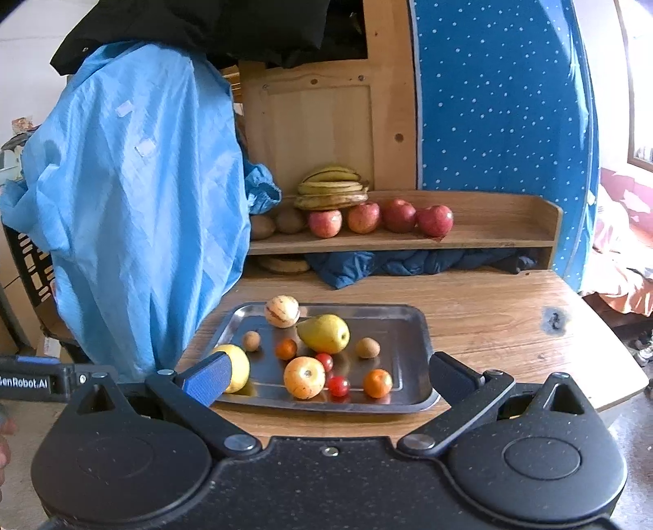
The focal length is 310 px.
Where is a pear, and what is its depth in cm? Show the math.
Pixel: (325, 333)
Opposite edges: (302, 341), (348, 329)
Apparent span = sqrt((348 - 302)^2 + (341 - 329)^2) = 48 px
Actual span: about 6.1 cm
Distance from the camera = focal length * actual span / apparent span = 310 * 6.1 / 48 = 39.4 cm
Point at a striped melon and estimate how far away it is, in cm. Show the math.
Pixel: (282, 311)
Opposite edges: (264, 316), (299, 308)
Apparent span = sqrt((299 - 264)^2 + (316 - 308)^2) = 36 px
Actual span: about 5.1 cm
Distance from the camera = focal length * actual span / apparent span = 310 * 5.1 / 36 = 43.9 cm
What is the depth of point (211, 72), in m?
0.440
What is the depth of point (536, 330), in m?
0.393
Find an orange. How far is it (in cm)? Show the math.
Pixel: (377, 385)
Opposite edges: (370, 396), (384, 370)
Apparent span = sqrt((384 - 370)^2 + (396 - 370)^2) = 30 px
Actual span: about 3.3 cm
Distance from the camera = focal length * actual span / apparent span = 310 * 3.3 / 30 = 34.1 cm
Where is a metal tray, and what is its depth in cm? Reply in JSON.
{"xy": [402, 326], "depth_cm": 43.8}
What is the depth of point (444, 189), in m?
0.587
